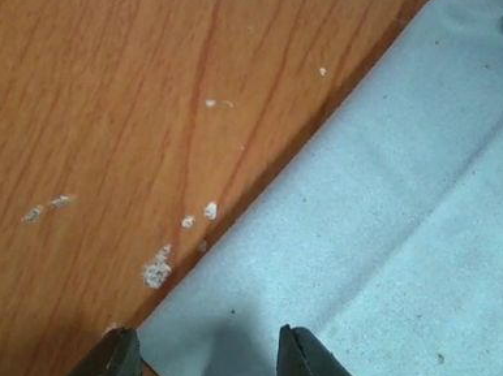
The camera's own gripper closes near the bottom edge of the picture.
Judging by eye, the pale blue cloth at (433, 232) is 116 millimetres from the camera.
The side-to-side move that centers the gripper on the pale blue cloth at (433, 232) is 51 millimetres right.
